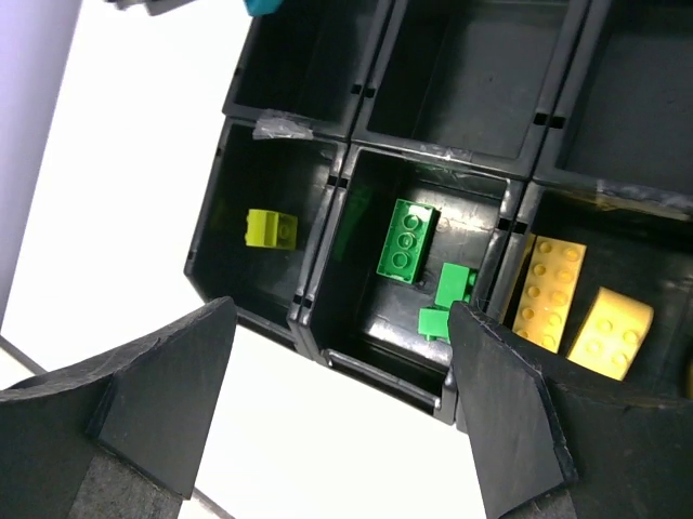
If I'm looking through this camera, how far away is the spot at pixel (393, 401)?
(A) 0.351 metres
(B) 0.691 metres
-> A
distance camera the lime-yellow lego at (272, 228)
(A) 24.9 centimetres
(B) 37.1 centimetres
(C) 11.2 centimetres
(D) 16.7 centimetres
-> B
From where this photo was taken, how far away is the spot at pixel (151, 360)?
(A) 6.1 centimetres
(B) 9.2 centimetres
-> B
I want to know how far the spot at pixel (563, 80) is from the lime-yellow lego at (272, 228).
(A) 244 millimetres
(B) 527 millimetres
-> A
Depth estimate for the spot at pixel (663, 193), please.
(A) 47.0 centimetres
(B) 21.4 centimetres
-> B
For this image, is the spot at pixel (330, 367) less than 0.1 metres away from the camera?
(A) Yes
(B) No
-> B
